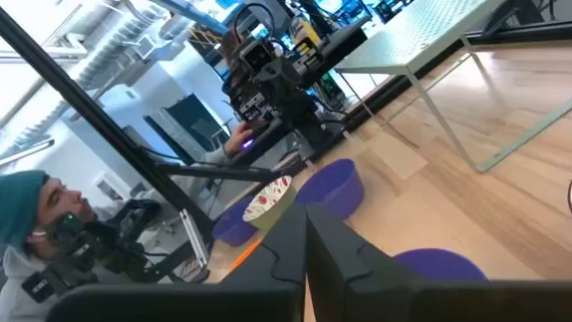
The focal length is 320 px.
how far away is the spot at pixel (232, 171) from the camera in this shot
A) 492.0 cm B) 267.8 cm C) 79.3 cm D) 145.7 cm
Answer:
C) 79.3 cm
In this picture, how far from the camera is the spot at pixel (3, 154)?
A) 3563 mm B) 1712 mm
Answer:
A) 3563 mm
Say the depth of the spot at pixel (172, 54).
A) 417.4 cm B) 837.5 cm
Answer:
A) 417.4 cm
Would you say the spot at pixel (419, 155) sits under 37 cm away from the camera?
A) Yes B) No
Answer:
B) No
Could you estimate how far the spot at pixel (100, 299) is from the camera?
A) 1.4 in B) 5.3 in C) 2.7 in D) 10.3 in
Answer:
A) 1.4 in
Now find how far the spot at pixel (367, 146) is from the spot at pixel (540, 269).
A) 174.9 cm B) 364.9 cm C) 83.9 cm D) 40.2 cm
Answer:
D) 40.2 cm
